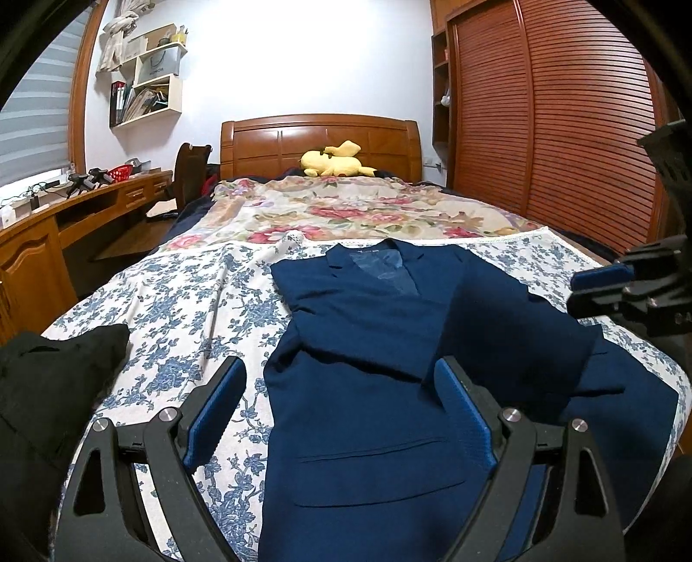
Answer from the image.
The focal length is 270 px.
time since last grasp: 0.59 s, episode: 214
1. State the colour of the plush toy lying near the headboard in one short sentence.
The plush toy is yellow.
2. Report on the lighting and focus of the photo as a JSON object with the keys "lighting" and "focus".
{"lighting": "bright and fairly even", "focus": "mostly sharp"}
3. Roughly how far is the spot at x=411, y=207 from the spot at x=363, y=455 in the actual scene, in millimeters?
about 1055 millimetres
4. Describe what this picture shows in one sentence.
A bedroom seen past dark gripper jaws with blue pads, with a navy jacket laid out on a bed covered in floral fabrics, a desk to the left and a large louvred wooden wardrobe to the right.
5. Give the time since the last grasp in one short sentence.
The time since the last grasp is 0.59 s.
6. From the camera's point of view, which is nearer: the wooden headboard at x=320, y=142 or the blue-flowered sheet at x=172, y=294?
the blue-flowered sheet
